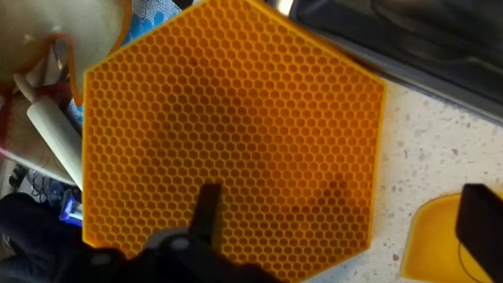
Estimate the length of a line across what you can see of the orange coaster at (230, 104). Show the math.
Physical size ≈ 16.4 cm
Edges: (84, 118), (378, 145)
Size in the image = √((378 - 84)² + (145 - 118)²) = 295 px
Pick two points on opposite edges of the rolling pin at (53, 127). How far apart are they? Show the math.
Physical size ≈ 5.9 cm
Edges: (41, 136), (66, 118)
Size in the image = √((66 - 41)² + (136 - 118)²) = 31 px
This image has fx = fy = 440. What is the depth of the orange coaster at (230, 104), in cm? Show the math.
Distance = focal length · physical size / size in the image = 440 · 16.4 / 295 = 24.5 cm
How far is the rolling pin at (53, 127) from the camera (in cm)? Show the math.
Distance = focal length · physical size / size in the image = 440 · 5.9 / 31 = 83.7 cm
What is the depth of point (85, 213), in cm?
24.8
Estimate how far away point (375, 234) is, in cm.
26.4
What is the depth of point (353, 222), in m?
0.253
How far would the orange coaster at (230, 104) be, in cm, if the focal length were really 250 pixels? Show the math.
Distance = focal length · physical size / size in the image = 250 · 16.4 / 295 = 13.9 cm
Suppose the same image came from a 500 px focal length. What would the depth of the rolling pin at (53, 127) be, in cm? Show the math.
Distance = focal length · physical size / size in the image = 500 · 5.9 / 31 = 95.2 cm
